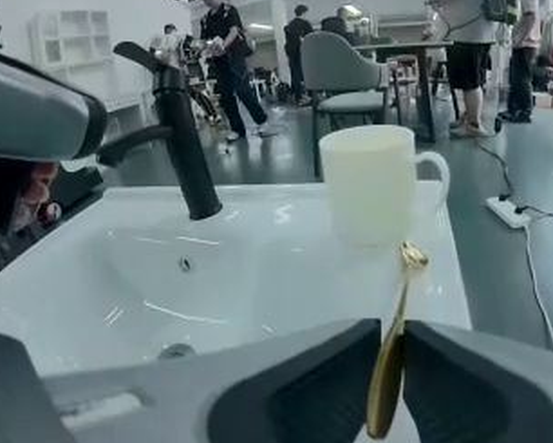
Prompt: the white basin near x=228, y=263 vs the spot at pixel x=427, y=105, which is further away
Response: the spot at pixel x=427, y=105

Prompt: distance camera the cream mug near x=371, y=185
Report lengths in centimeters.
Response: 19.1cm

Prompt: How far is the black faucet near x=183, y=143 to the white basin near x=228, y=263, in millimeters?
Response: 144mm

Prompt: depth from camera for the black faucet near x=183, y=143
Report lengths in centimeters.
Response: 32.9cm

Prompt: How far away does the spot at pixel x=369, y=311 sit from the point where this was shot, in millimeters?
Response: 196mm

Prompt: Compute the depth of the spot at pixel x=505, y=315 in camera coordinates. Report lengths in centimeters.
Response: 53.3cm

